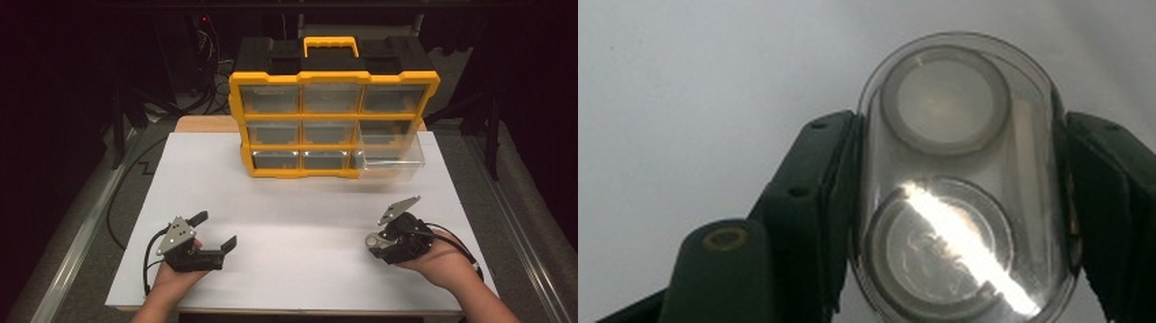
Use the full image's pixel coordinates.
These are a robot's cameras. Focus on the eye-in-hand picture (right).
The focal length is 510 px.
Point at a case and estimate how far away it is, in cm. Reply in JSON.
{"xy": [962, 195], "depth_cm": 8.0}
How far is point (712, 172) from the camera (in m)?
0.139
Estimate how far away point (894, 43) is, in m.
0.145
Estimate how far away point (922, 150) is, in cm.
8.4
